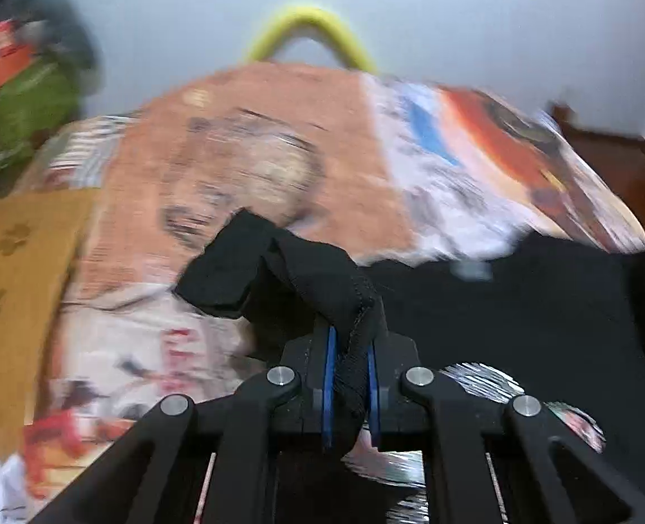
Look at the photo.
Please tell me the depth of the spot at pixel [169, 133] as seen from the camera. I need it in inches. 17.9
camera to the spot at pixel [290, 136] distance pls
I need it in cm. 44.8
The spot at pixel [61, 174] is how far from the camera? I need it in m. 0.553
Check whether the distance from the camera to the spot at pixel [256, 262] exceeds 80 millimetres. yes
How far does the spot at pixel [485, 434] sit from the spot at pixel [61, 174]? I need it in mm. 789
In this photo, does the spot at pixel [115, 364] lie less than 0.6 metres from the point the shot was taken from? yes
